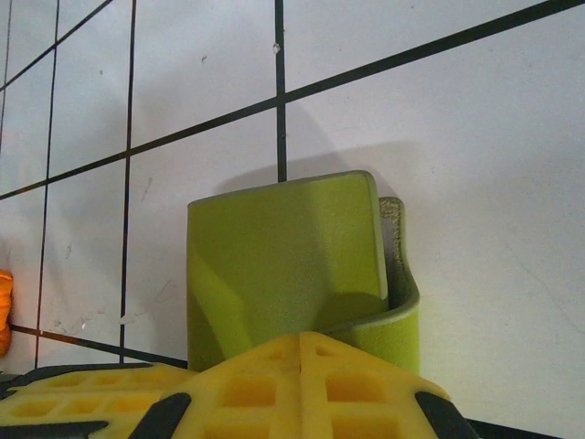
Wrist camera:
(1) Before grasping the card holder at pixel (282,265), what lateral and vertical alignment move is needed, in cm?
Solution: 0.5 centimeters to the left / 1.5 centimeters up
(2) Along the approach direction, how far is the card holder at pixel (282,265) past the fingertips, in cm?
Solution: 1.9 centimeters
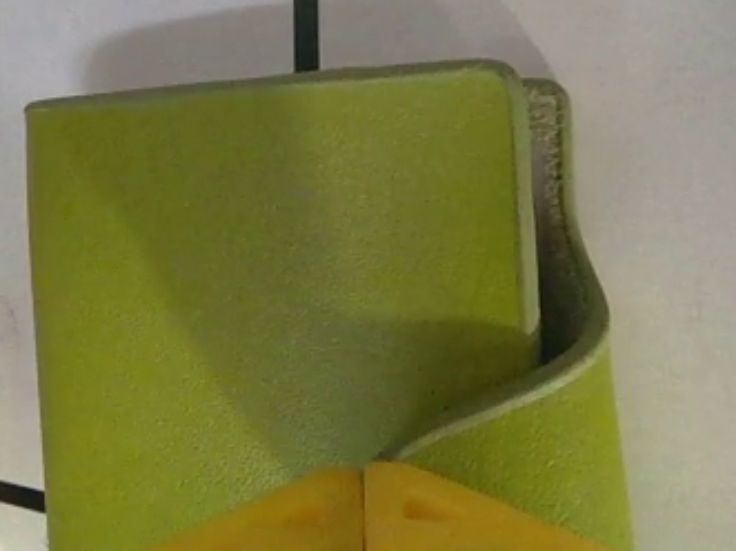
(3) Before grasping the olive-green rectangular card holder at pixel (276,263), what lateral and vertical alignment move is needed, in cm?
Solution: 1.0 centimeters to the left / 1.7 centimeters up
(4) Along the approach direction, how far is the olive-green rectangular card holder at pixel (276,263) past the fingertips, in cm?
Solution: 2.4 centimeters
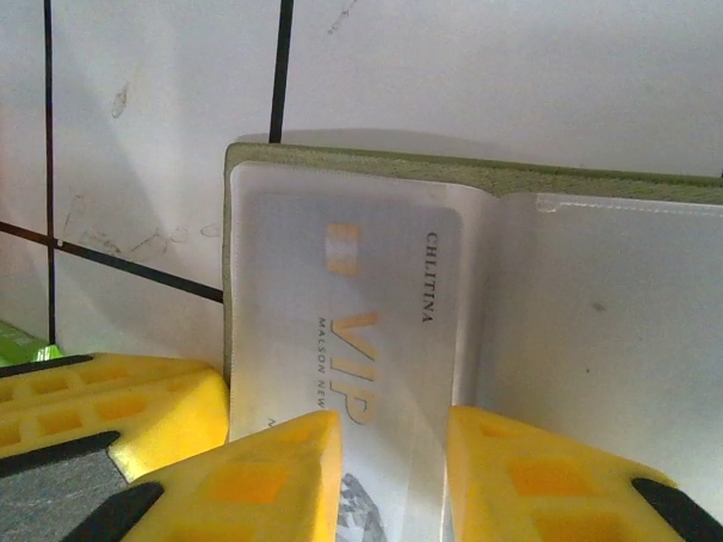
(5) Before grasping the silver VIP credit card at pixel (346,291), what lateral and vertical alignment move is needed, in cm?
Solution: 1.0 centimeters to the left / 2.1 centimeters up
(6) Along the approach direction, how far is the silver VIP credit card at pixel (346,291) past the fingertips, in cm?
Solution: 2.0 centimeters
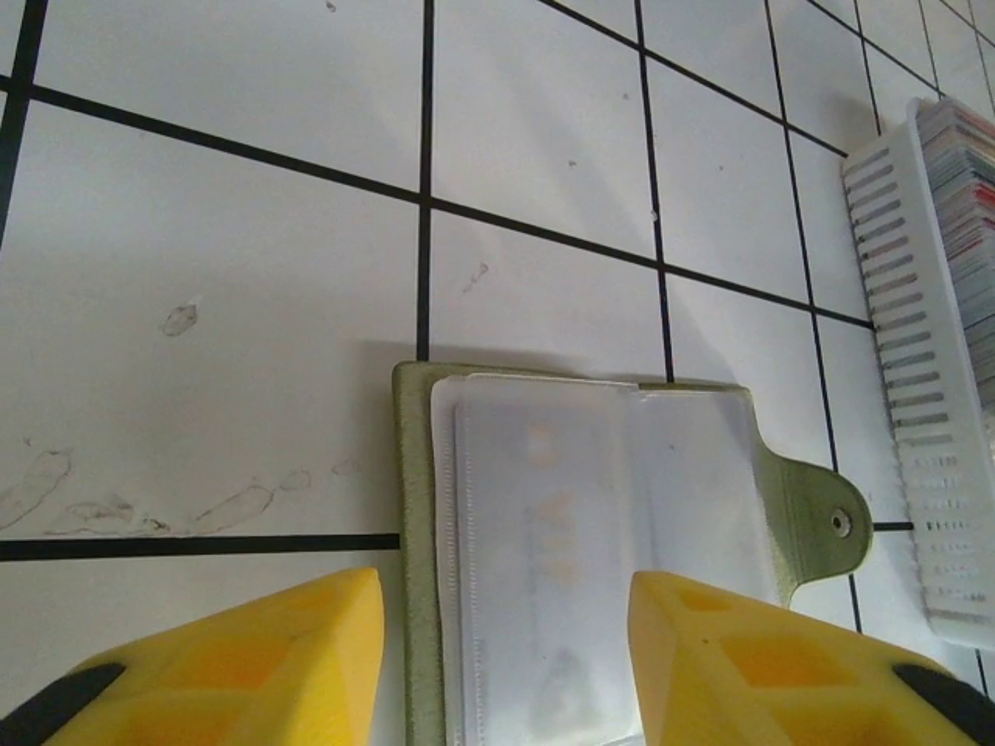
(7) Along the approach direction, how far is the white slotted tray at pixel (918,404) past the fingertips, in cm?
Solution: 18.1 centimeters
